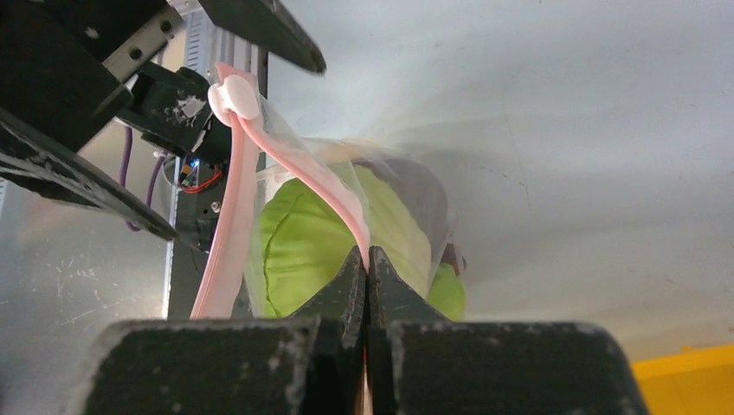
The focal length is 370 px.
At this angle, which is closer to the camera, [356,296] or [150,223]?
[356,296]

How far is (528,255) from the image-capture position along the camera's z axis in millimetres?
378

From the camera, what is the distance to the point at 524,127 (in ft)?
1.35

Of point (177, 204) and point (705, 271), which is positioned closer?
point (705, 271)

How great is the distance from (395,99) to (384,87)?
23 mm

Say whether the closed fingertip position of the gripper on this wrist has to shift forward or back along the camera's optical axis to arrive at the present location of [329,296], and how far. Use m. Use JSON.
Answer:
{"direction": "back", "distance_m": 0.059}

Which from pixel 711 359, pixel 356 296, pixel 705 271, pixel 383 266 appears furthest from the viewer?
pixel 705 271

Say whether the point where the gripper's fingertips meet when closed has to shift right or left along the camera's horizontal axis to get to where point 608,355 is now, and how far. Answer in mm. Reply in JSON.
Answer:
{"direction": "right", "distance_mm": 22}

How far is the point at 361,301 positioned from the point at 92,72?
6.25 inches

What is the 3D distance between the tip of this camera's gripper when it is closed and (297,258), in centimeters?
3.2

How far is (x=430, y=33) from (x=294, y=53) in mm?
368

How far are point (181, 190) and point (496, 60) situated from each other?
44.2cm

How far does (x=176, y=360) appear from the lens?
0.03m

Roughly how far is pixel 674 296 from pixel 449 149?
0.26 meters

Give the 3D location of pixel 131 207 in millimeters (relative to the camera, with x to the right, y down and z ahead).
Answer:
(-83, 0, 128)

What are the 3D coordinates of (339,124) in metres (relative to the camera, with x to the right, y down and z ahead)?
(-0.039, -0.108, 0.475)

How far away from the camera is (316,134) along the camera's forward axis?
48.1cm

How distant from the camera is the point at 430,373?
1.24 inches

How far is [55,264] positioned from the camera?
54.5cm

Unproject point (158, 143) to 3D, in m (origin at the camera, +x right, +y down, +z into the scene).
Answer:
(-0.222, -0.069, 0.389)

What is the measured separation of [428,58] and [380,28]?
8.6 cm

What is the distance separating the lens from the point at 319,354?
3.4 cm

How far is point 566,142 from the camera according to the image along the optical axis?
39.5 centimetres

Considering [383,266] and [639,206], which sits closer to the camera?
[383,266]

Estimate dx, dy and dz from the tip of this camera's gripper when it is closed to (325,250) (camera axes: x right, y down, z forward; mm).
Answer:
(-19, 0, 9)

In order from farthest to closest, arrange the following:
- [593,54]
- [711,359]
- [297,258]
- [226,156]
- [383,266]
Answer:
1. [226,156]
2. [593,54]
3. [711,359]
4. [297,258]
5. [383,266]

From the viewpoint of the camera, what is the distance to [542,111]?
41.0 centimetres
